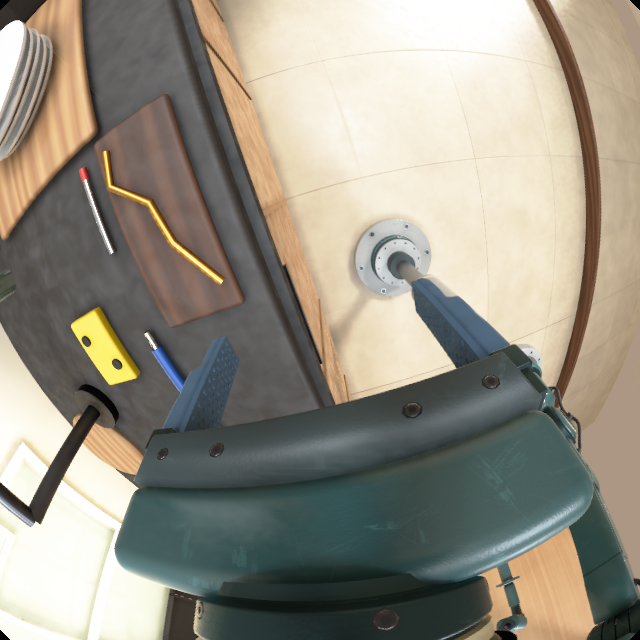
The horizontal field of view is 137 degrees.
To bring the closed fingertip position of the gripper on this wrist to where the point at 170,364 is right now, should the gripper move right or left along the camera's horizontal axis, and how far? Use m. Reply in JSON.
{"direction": "left", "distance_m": 0.238}

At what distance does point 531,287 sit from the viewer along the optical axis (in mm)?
1334

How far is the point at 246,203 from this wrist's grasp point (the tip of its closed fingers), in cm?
23.9

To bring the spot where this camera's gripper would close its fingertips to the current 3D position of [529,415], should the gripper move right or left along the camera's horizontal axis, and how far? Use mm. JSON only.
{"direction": "right", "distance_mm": 44}

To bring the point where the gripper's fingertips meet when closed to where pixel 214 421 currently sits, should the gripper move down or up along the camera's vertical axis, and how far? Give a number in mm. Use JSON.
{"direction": "down", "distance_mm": 45}

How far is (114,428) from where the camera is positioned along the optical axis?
0.485 m

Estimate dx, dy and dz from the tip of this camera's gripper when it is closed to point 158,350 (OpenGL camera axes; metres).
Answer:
(-0.249, -0.045, -0.208)

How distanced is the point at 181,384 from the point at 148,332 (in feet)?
0.337

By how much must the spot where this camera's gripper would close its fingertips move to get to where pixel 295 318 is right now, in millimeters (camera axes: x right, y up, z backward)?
(-36, 4, -241)

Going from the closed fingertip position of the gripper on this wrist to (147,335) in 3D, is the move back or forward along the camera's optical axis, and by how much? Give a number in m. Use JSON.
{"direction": "forward", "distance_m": 0.196}

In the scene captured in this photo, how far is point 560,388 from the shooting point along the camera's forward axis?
1.759 m

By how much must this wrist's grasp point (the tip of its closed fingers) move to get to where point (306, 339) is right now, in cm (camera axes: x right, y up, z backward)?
(-2.1, -2.8, -25.9)

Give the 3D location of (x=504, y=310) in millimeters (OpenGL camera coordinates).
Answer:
(1155, 59, -1406)

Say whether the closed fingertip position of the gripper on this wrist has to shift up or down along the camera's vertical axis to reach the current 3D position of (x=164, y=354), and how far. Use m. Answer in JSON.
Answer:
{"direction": "down", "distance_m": 0.052}

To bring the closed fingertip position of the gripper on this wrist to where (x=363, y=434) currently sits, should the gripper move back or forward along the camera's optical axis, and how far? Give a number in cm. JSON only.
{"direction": "back", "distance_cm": 9.8}

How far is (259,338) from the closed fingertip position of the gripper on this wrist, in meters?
0.240

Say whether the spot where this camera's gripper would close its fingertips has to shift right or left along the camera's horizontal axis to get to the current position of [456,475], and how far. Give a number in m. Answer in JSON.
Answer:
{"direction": "right", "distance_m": 0.025}

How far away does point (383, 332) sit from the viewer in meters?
1.441

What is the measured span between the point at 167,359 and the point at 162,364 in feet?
0.039
